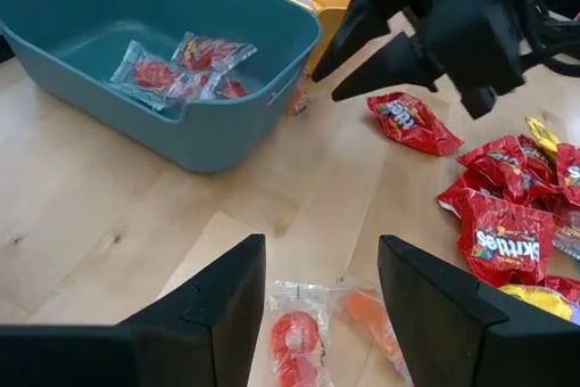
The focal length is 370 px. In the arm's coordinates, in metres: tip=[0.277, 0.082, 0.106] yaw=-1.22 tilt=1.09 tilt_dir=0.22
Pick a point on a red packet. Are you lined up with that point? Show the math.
Red packet: at (414, 129)
Going straight down, the gripper lands at: (265, 362)
Gap right in the picture ≈ 0.121 m
Gap up in the picture ≈ 0.197 m
Picture right, in the arm's axes = (cos(yaw), sin(yaw)) = (cos(-1.22), sin(-1.22)) = (0.344, -0.939)
Picture up, in the arm's axes = (-sin(yaw), cos(yaw)) = (0.939, 0.344)
Move = gap right × picture right + gap up × picture up = 0.121 × (0.344, -0.939) + 0.197 × (0.939, 0.344) = (0.227, -0.046) m
Goal = tip + move = (0.277, 0.082) + (0.227, -0.046) = (0.504, 0.036) m
Distance to move = √(0.227² + (-0.046)²) = 0.232 m
Lined up (within 0.02 m)? 0.232 ≥ 0.02, so no
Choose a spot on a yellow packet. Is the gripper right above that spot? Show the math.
Yellow packet: at (546, 138)
Going straight down, the gripper lands at: (265, 362)
Gap right in the picture ≈ 0.247 m
Gap up in the picture ≈ 0.199 m
Picture right, in the arm's axes = (cos(yaw), sin(yaw)) = (cos(-1.22), sin(-1.22)) = (0.344, -0.939)
Picture up, in the arm's axes = (-sin(yaw), cos(yaw)) = (0.939, 0.344)
Move = gap right × picture right + gap up × picture up = 0.247 × (0.344, -0.939) + 0.199 × (0.939, 0.344) = (0.272, -0.163) m
Goal = tip + move = (0.277, 0.082) + (0.272, -0.163) = (0.549, -0.081) m
Distance to move = √(0.272² + (-0.163)²) = 0.317 m
Lined up (within 0.02 m)? 0.317 ≥ 0.02, so no
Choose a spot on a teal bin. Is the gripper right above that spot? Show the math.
Teal bin: at (71, 18)
Going straight down, the gripper lands at: (265, 362)
Gap right in the picture ≈ -0.179 m
Gap up in the picture ≈ 0.240 m
Picture right, in the arm's axes = (cos(yaw), sin(yaw)) = (cos(-1.22), sin(-1.22)) = (0.344, -0.939)
Picture up, in the arm's axes = (-sin(yaw), cos(yaw)) = (0.939, 0.344)
Move = gap right × picture right + gap up × picture up = -0.179 × (0.344, -0.939) + 0.240 × (0.939, 0.344) = (0.164, 0.251) m
Goal = tip + move = (0.277, 0.082) + (0.164, 0.251) = (0.441, 0.333) m
Distance to move = √(0.164² + 0.251²) = 0.300 m
Lined up (within 0.02 m)? 0.300 ≥ 0.02, so no
